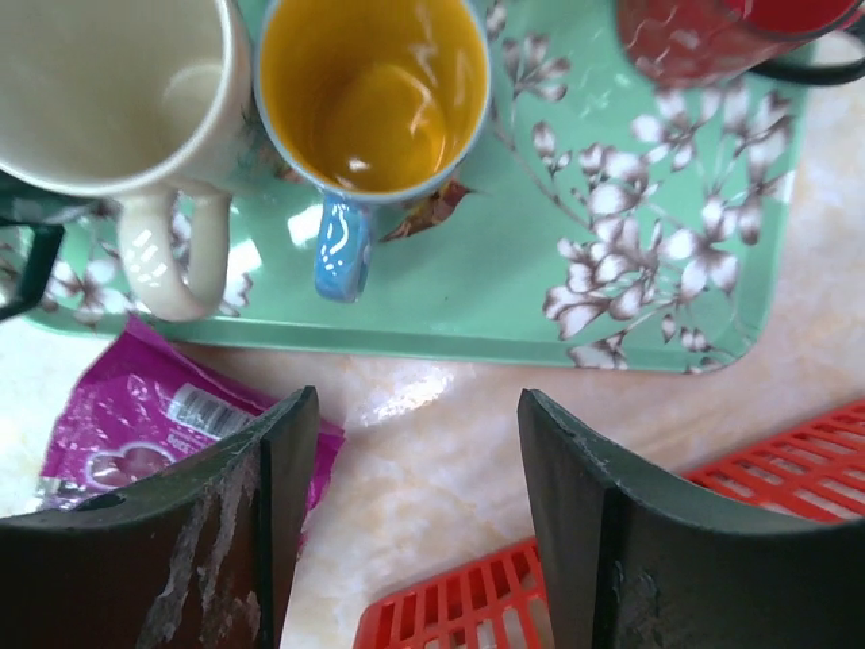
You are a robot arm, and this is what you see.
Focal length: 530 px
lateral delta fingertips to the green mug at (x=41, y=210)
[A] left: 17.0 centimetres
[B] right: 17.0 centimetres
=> A
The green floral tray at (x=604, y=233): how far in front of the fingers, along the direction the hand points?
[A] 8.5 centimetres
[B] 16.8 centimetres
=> B
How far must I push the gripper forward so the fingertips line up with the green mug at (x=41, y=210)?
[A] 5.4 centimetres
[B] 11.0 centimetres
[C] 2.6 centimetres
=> B
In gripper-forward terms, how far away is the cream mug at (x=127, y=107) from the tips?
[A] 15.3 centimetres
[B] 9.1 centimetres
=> A
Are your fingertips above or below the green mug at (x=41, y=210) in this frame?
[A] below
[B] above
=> A
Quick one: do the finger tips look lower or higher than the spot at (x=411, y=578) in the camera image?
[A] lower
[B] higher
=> B
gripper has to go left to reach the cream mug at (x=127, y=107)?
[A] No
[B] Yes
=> B
